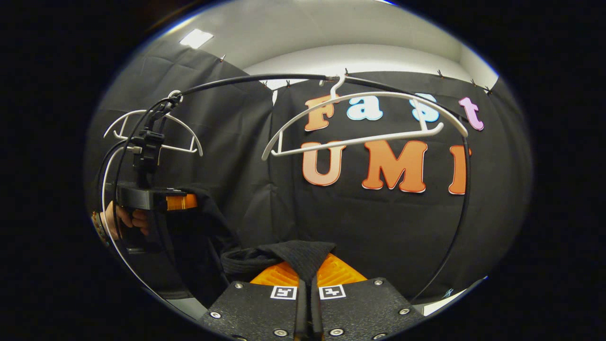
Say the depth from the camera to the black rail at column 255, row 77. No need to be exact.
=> roughly 29 cm
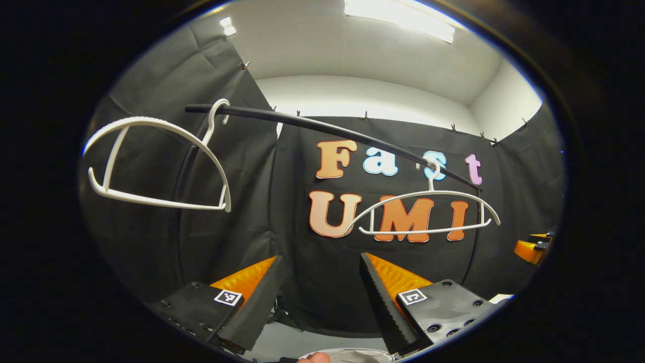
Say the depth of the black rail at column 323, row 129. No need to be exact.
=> roughly 25 cm
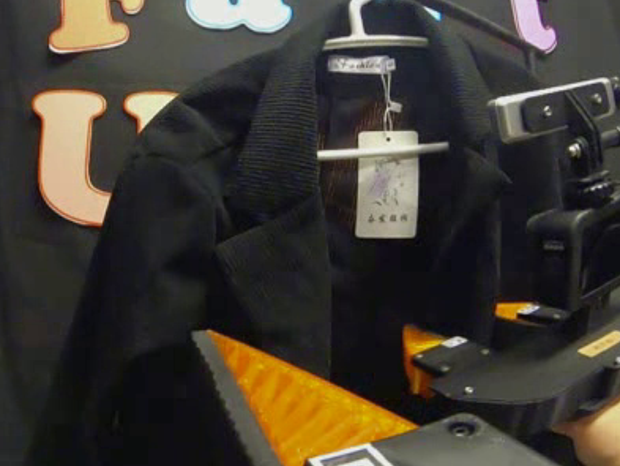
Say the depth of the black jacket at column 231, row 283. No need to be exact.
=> roughly 35 cm
